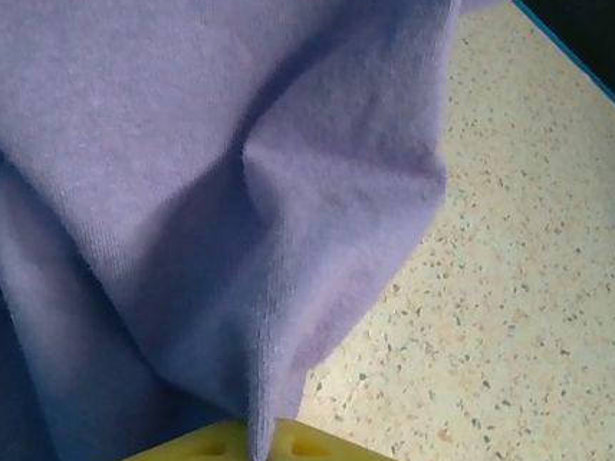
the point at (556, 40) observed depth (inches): 19
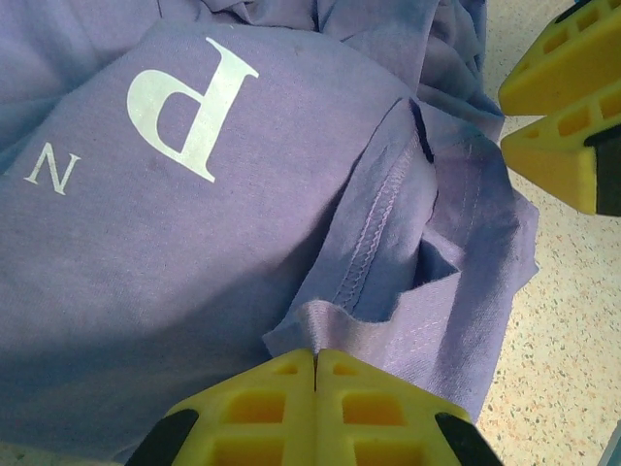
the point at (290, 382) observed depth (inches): 3
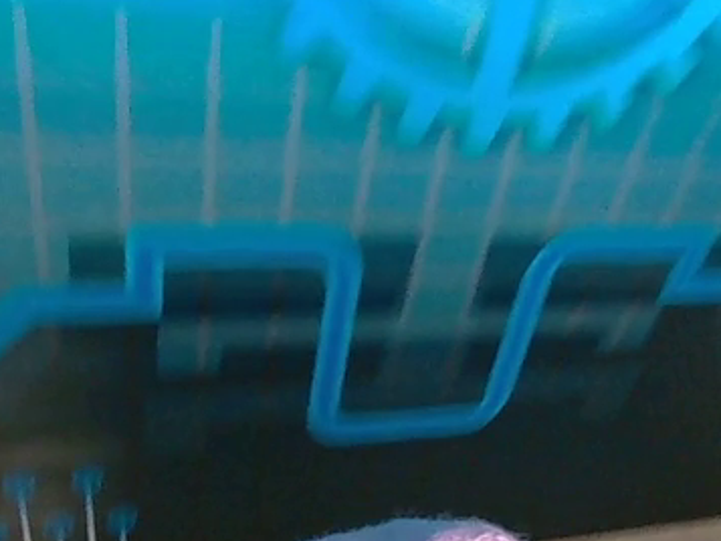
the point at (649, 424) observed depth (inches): 22
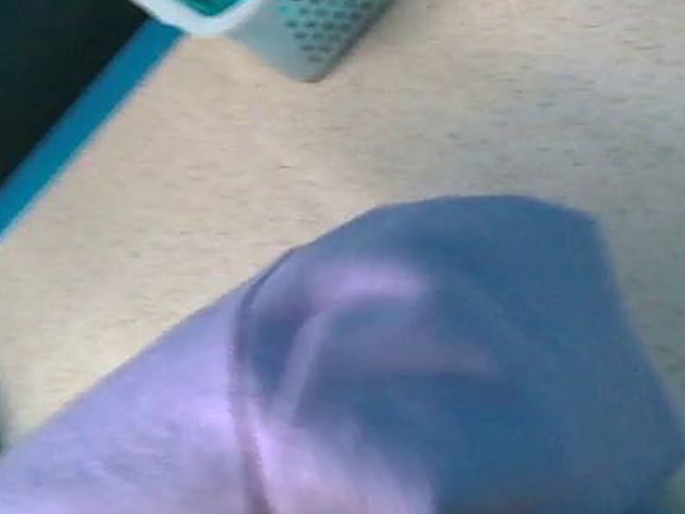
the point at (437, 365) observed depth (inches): 4
